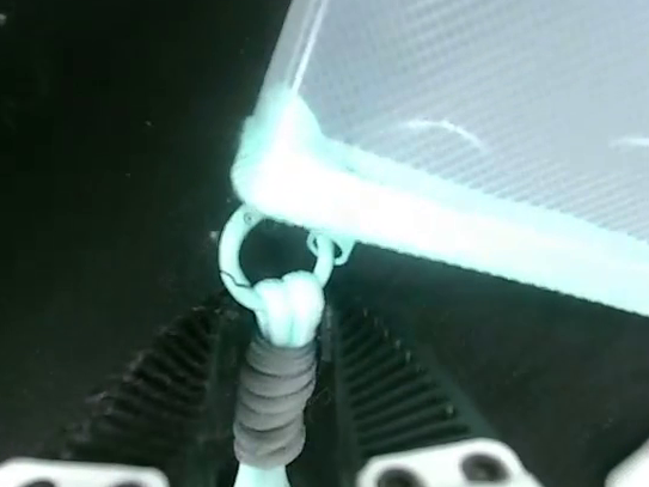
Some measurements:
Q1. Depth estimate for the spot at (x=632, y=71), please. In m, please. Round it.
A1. 0.10

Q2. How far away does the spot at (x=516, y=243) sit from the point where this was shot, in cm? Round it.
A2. 12

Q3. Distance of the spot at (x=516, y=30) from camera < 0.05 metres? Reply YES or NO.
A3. NO

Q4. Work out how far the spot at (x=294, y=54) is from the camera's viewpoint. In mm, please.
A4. 100

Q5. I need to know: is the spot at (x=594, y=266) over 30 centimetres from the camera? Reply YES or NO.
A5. NO

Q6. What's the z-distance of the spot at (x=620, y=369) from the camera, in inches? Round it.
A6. 5

